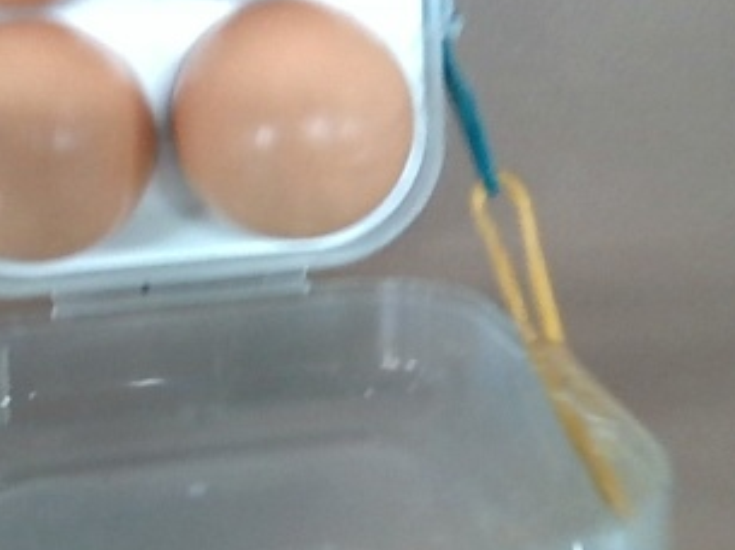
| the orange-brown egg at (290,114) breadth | 4.1 cm |
